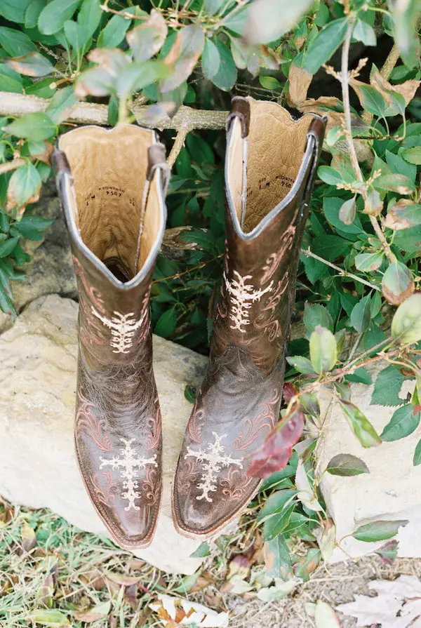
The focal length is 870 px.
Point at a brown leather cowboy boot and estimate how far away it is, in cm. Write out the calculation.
Position in the image: (250, 311)
Opposite edges: (211, 532), (281, 108)
Apparent span = sqrt((281 - 211)^2 + (532 - 108)^2) = 430 px
Real span ≈ 42.0 cm
Distance = focal length * real span / apparent span = 870 * 42.0 / 430 = 85.0 cm
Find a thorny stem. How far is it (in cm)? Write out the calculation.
Position in the image: (351, 140)
Opposite edges: (351, 18), (389, 260)
Apparent span = sqrt((389 - 351)^2 + (260 - 18)^2) = 245 px
Real span ≈ 21.0 cm
Distance = focal length * real span / apparent span = 870 * 21.0 / 245 = 74.6 cm
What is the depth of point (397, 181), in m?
0.77
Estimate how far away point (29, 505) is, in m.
1.02
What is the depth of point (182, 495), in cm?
87.9
